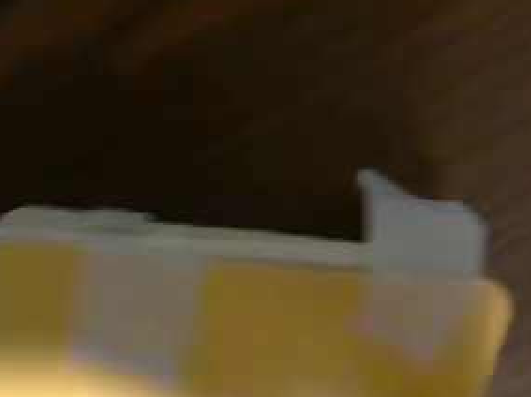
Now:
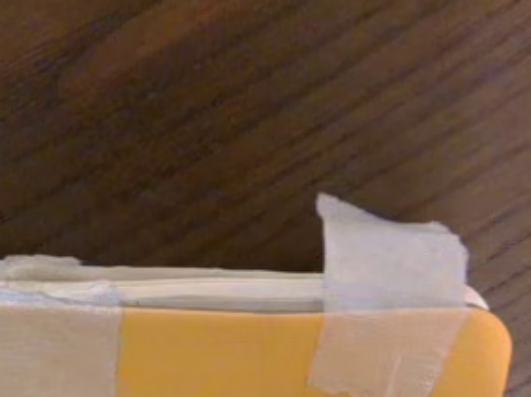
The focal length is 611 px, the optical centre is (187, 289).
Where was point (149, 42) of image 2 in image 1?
[185, 24]
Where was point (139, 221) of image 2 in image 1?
[168, 182]
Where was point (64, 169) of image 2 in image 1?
[104, 133]
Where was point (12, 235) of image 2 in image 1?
[55, 189]
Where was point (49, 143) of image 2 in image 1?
[92, 110]
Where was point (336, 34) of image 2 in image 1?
[349, 25]
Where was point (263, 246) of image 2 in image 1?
[274, 208]
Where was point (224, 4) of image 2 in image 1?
out of view
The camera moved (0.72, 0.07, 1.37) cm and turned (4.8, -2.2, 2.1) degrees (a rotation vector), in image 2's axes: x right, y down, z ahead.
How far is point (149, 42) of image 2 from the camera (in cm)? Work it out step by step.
In image 1: (185, 24)
Lens distortion: small
Corrected for the turn = (185, 24) rotated by (-4.8, 2.2, -2.1) degrees = (200, 83)
Shift in x = 200 − 149 = 51 px
Pixels from centre = 200 − 187 = 13 px
Depth = (focal length × move right − pixels from centre × move ahead) / shift = (611 × 0.72 − 13 × 1.37) / 51 = (439.92 − 17.81) / 51 = 422.11 / 51 = 8.3 cm
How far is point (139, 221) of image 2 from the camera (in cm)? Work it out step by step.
In image 1: (168, 182)
Lens distortion: small
Corrected for the turn = (168, 182) rotated by (-4.8, 2.2, -2.1) degrees = (189, 234)
Shift in x = 189 − 139 = 50 px
Pixels from centre = 189 − 187 = 2 px
Depth = (focal length × move right − pixels from centre × move ahead) / shift = (611 × 0.72 − 2 × 1.37) / 50 = (439.92 − 2.74) / 50 = 437.18 / 50 = 8.7 cm
